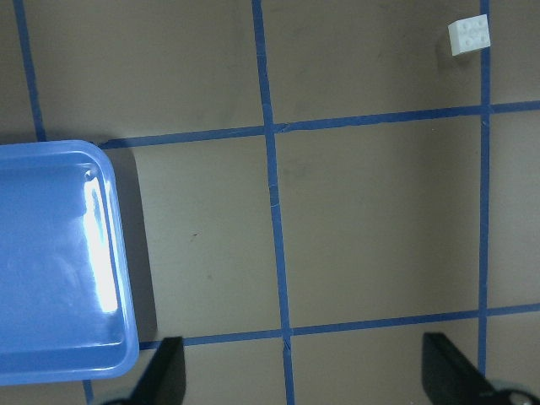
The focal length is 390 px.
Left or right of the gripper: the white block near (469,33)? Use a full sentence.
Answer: To grasp the white block near (469,33), the jaws have to slide right.
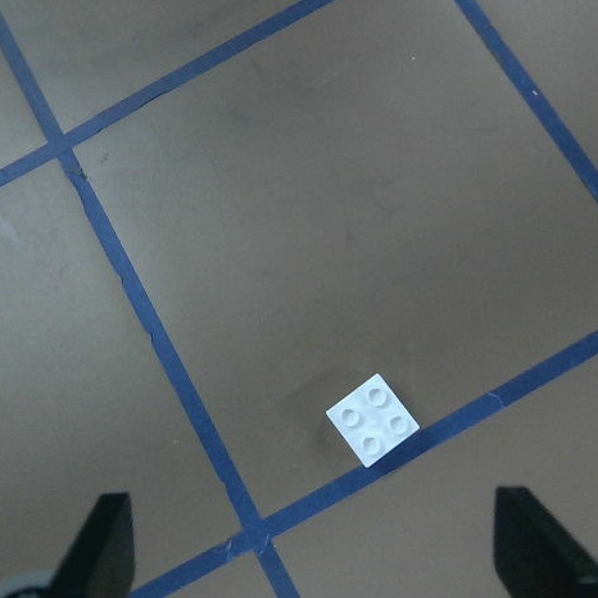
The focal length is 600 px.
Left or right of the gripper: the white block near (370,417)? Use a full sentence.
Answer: To grasp the white block near (370,417), the jaws have to slide right.
